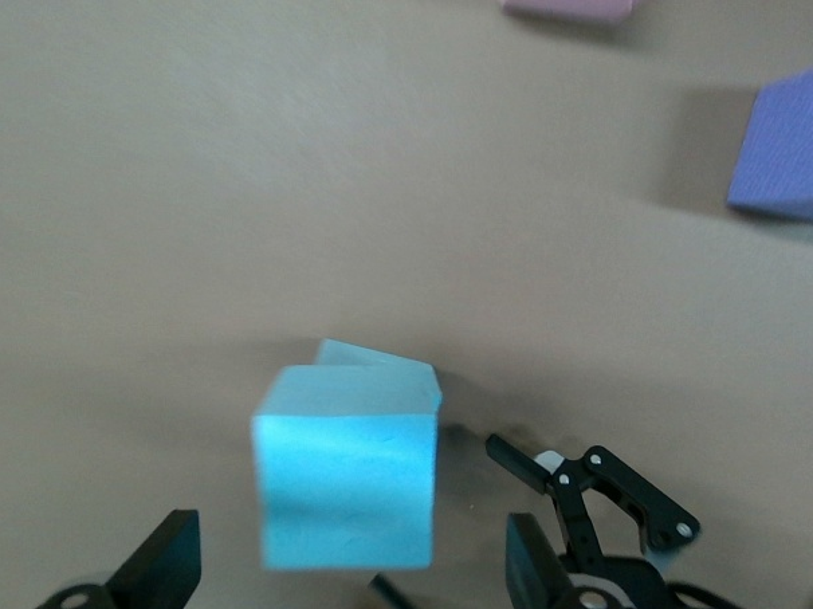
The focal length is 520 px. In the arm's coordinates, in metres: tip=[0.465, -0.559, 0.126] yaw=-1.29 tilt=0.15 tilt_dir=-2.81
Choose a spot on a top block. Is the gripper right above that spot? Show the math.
Top block: pixel (346, 483)
Where the gripper would land: (356, 505)
Gap right in the image ≈ -0.003 m
Gap up in the image ≈ 0.008 m
Image right, in the arm's axes = (cos(yaw), sin(yaw)) = (cos(-1.29), sin(-1.29)) = (0.277, -0.961)
Image up, in the arm's axes = (-sin(yaw), cos(yaw)) = (0.961, 0.277)
Move = gap right × image right + gap up × image up = -0.003 × (0.277, -0.961) + 0.008 × (0.961, 0.277) = (0.007, 0.005) m
Goal = tip + move = (0.465, -0.559) + (0.007, 0.005) = (0.472, -0.554) m
Length of the move = √(0.007² + 0.005²) = 0.009 m
Lined up (within 0.02 m)? 0.009 < 0.02, so yes
